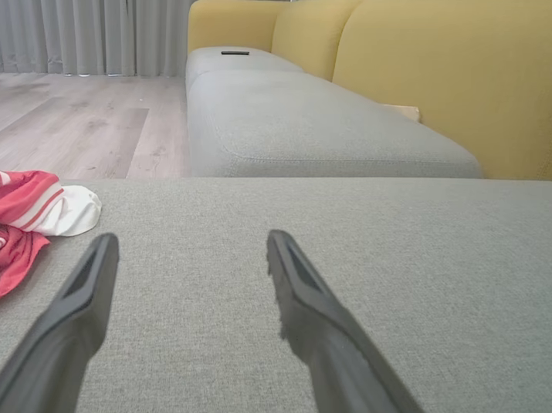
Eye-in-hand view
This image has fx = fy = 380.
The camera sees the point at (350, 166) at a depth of 0.777 m.
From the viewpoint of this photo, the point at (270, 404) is 0.224 m away.
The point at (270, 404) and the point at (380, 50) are 1.389 m apart.
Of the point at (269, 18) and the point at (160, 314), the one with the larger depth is the point at (269, 18).
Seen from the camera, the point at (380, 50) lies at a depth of 1.396 m.
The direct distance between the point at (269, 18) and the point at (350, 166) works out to 2.415 m.
